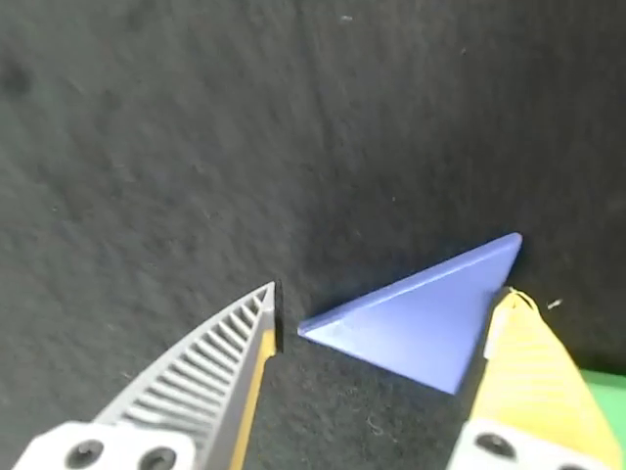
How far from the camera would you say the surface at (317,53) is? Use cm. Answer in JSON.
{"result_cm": 12.3}
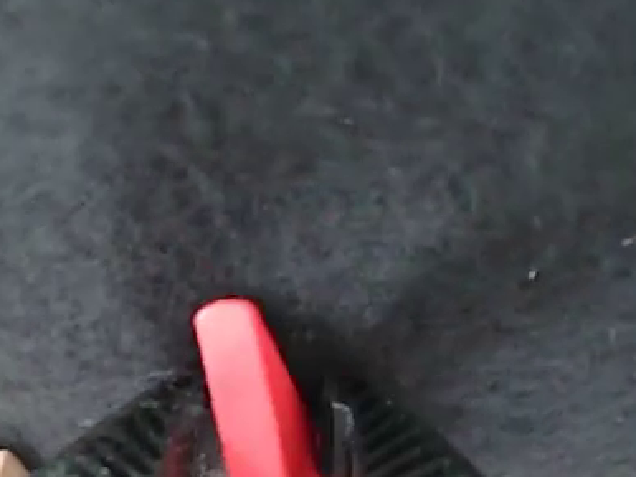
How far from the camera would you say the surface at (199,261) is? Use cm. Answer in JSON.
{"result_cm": 9.6}
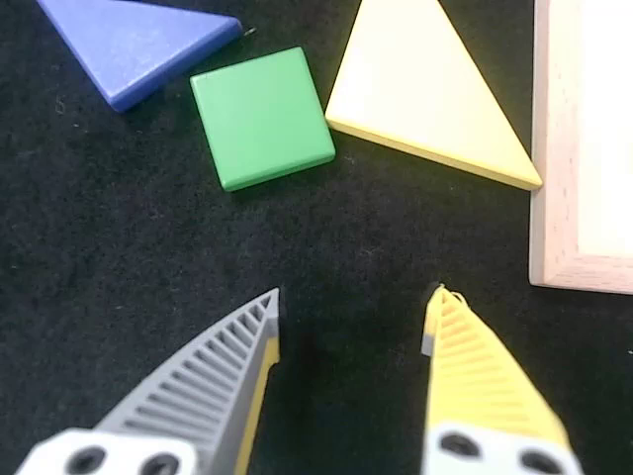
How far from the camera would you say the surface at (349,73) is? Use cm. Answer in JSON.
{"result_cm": 14.0}
